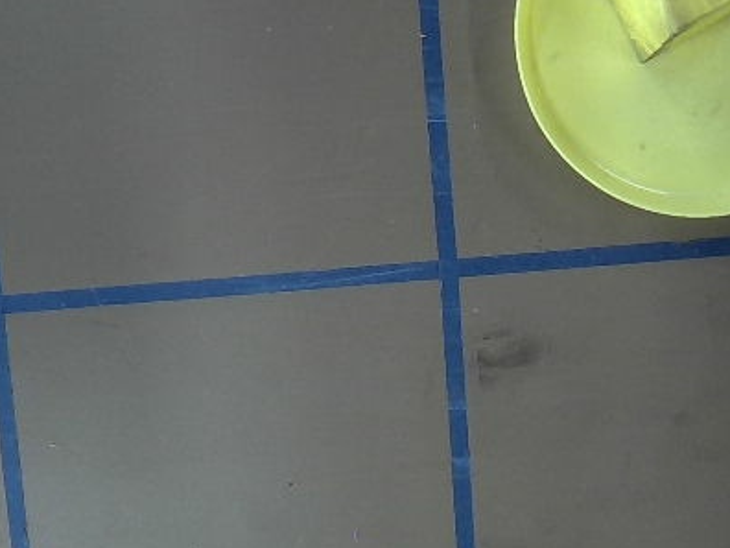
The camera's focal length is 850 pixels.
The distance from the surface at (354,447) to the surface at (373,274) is 95 mm.
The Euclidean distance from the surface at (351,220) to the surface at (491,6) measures 131 mm.
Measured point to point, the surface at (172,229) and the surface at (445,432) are 182 mm apart.
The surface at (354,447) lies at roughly 458 mm from the camera.
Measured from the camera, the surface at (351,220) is 455 mm away.
